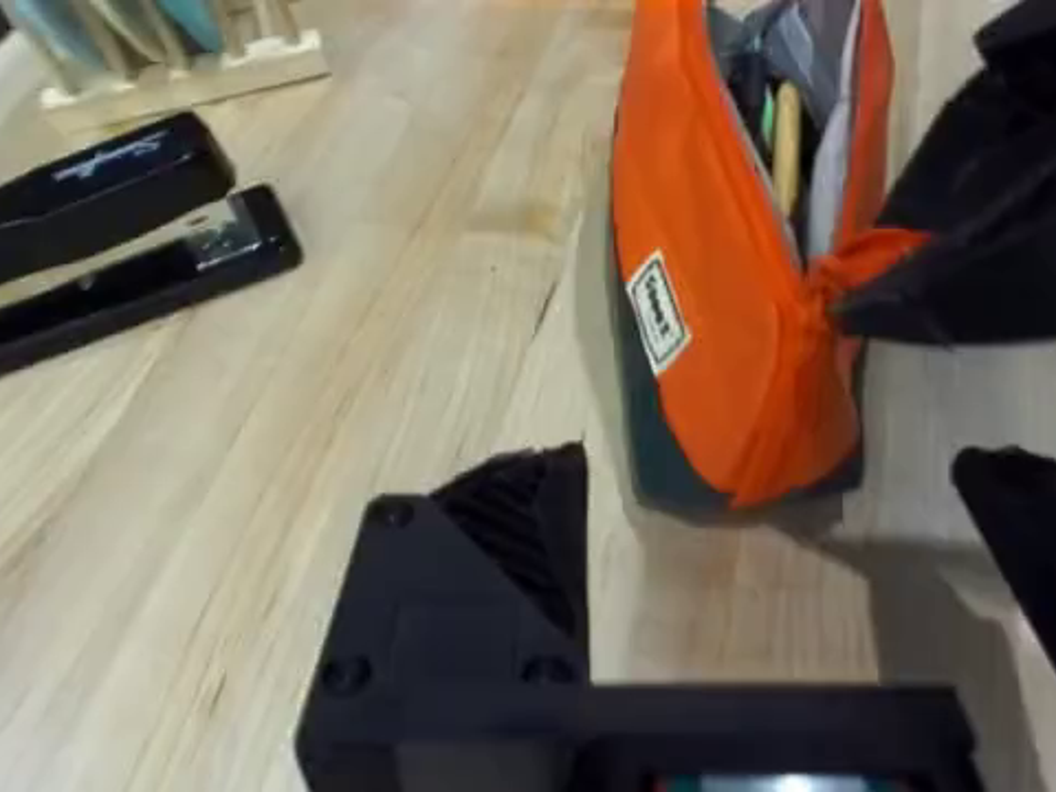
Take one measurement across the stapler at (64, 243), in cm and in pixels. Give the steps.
Actual size ≈ 6.5 cm
Endpoints: (38, 171), (99, 338)
Size in pixels = sqrt((99 - 38)^2 + (338 - 171)^2) = 178 px
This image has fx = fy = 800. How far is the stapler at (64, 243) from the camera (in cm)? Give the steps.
Distance from the camera = focal length * actual size / size in pixels = 800 * 6.5 / 178 = 29.2 cm
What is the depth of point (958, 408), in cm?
29.7
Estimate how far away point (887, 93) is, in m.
0.25
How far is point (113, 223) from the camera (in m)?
0.28
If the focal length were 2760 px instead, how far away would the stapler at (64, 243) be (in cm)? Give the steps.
Distance from the camera = focal length * actual size / size in pixels = 2760 * 6.5 / 178 = 100.8 cm
